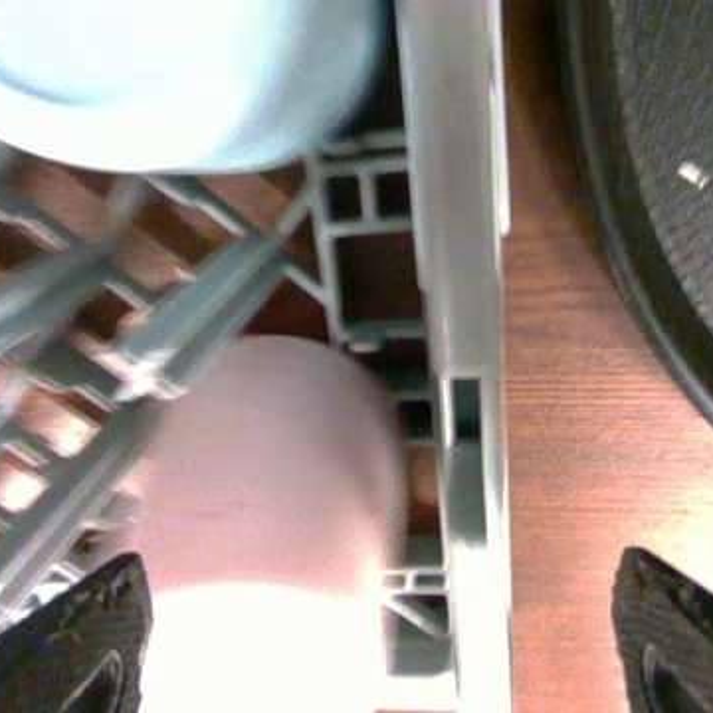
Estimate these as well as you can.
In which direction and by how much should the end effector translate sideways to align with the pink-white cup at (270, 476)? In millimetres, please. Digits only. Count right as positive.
-24
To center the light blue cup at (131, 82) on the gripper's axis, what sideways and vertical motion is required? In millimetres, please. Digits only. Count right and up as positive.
-31, 68
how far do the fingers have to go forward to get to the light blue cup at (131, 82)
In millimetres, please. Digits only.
15
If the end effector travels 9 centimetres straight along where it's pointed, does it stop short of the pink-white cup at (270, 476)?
Nope.
